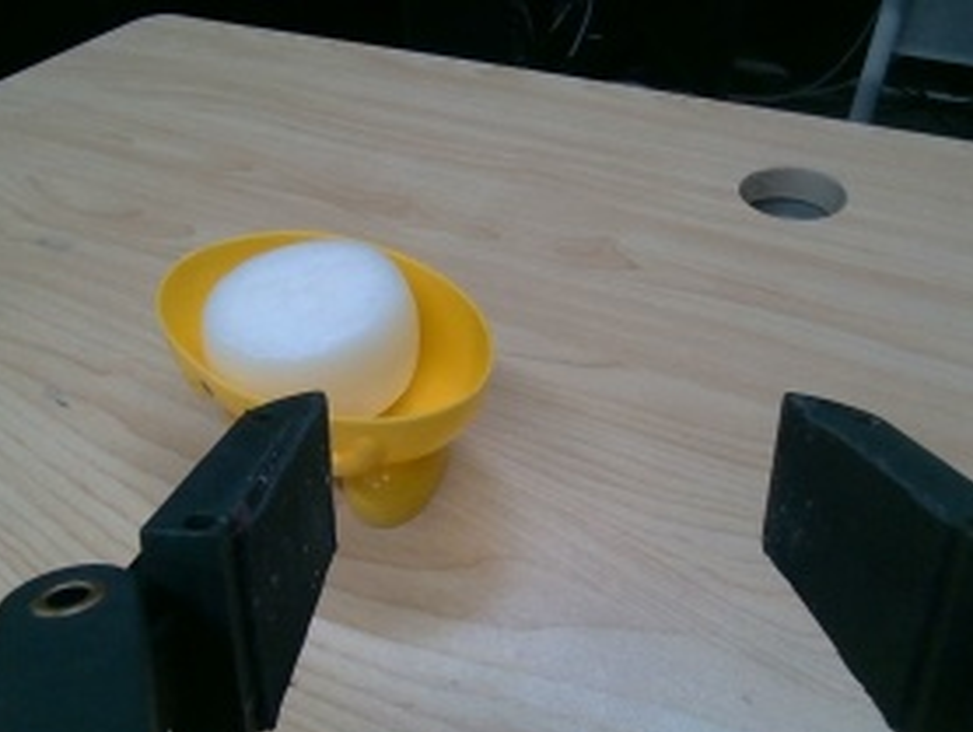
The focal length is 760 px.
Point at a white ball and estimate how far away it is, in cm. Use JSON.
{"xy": [313, 309], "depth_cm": 22.6}
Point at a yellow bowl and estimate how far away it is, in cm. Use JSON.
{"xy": [390, 446], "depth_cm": 21.1}
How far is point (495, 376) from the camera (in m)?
0.293
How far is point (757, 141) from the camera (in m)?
0.405
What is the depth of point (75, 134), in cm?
47.5
